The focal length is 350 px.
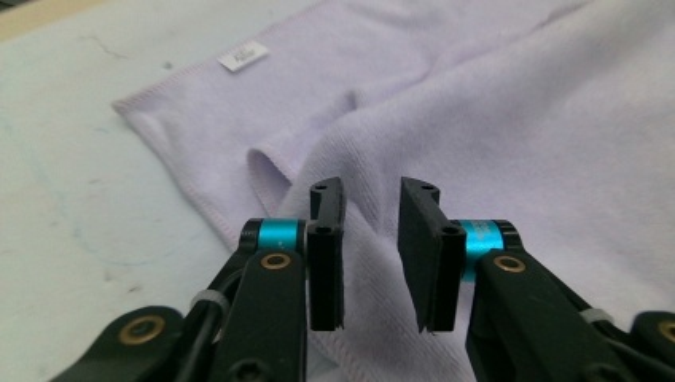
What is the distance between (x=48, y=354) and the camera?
136 mm

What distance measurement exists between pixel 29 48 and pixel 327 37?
0.645 ft

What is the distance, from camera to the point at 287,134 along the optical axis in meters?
0.191

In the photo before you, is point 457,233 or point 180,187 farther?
point 180,187

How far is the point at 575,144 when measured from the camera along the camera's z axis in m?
0.192

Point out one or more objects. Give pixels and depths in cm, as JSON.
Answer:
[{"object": "towel", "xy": [518, 102], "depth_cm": 18.9}]

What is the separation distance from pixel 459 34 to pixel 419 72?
5.3 centimetres

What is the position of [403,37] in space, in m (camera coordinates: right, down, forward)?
(0.046, -0.107, 0.239)

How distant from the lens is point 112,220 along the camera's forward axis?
166 millimetres

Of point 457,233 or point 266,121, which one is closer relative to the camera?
point 457,233

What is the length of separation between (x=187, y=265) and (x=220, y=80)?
118mm

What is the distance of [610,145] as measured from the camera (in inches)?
7.58

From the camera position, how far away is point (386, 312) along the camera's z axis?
0.371 feet

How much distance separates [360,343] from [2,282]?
15.8 centimetres

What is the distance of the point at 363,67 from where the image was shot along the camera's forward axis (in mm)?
223

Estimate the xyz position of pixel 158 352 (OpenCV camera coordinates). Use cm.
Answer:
(-2.8, 2.5, 5.3)

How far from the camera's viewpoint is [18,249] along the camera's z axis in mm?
158

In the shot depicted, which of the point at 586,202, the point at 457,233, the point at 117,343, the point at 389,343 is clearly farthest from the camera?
the point at 586,202
